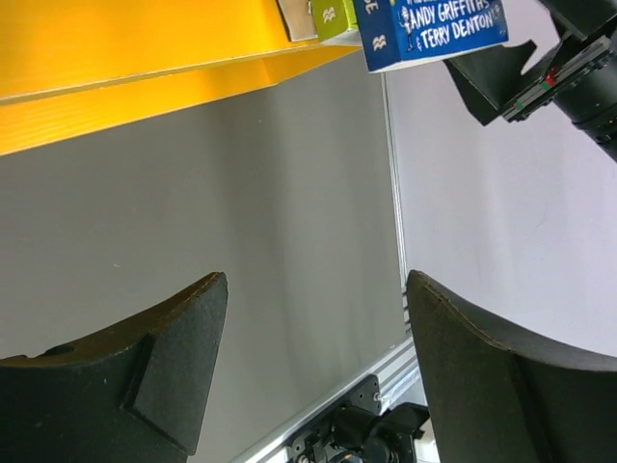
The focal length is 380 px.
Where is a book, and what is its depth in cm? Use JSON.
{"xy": [335, 14], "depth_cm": 21.7}
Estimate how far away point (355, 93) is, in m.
0.600
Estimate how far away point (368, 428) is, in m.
0.502
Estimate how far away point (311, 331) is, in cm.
52.6
